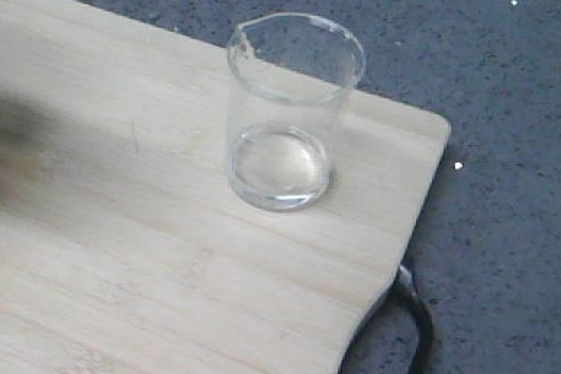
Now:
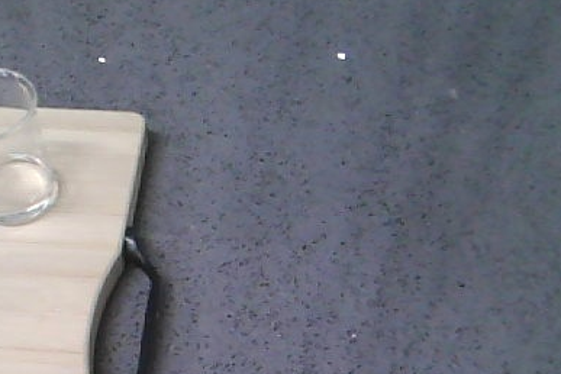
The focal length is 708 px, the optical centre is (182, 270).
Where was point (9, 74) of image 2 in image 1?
[338, 31]
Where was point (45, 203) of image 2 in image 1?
[310, 194]
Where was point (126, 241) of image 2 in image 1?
[401, 271]
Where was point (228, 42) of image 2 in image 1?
[559, 63]
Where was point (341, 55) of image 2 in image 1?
out of view
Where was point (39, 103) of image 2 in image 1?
[315, 74]
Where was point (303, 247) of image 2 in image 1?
out of view
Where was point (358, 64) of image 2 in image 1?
out of view
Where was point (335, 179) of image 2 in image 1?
out of view
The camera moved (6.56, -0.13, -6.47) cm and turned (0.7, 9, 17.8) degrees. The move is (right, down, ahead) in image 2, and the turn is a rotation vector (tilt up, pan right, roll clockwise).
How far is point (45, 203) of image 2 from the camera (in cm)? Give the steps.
In image 1: (310, 194)
Lens distortion: small
With the camera's turn undone = (310, 194) rotated by (-0.7, -9, -17.8) degrees = (172, 186)
Shift in x = 172 - 45 = 127 px
Pixels from centre = 172 - 182 = -10 px
Depth = (focal length × move right - pixels from centre × move ahead) / shift = (708 × 6.56 - (-10) × (-6.47)) / 127 = (4644.48 - 64.7) / 127 = 4579.78 / 127 = 36.1 cm
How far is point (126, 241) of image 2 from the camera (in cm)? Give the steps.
In image 1: (401, 271)
Lens distortion: small
With the camera's turn undone = (401, 271) rotated by (-0.7, -9, -17.8) degrees = (277, 231)
Shift in x = 277 - 126 = 151 px
Pixels from centre = 277 - 182 = 95 px
Depth = (focal length × move right - pixels from centre × move ahead) / shift = (708 × 6.56 - 95 × (-6.47)) / 151 = (4644.48 - (-614.65)) / 151 = 5259.13 / 151 = 34.8 cm
